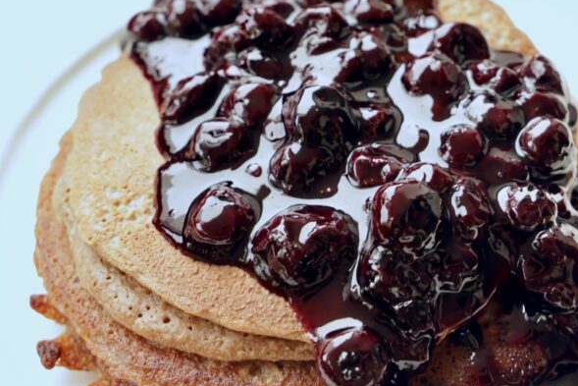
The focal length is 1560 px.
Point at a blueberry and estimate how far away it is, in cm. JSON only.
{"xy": [304, 248], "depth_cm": 27.9}
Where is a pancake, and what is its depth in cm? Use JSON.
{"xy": [225, 316], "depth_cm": 28.7}
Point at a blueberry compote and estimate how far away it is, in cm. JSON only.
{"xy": [398, 205], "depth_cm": 27.5}
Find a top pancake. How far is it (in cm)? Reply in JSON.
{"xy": [133, 165], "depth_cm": 31.3}
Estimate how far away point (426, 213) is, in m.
0.276
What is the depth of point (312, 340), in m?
0.280
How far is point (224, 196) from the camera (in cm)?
29.0
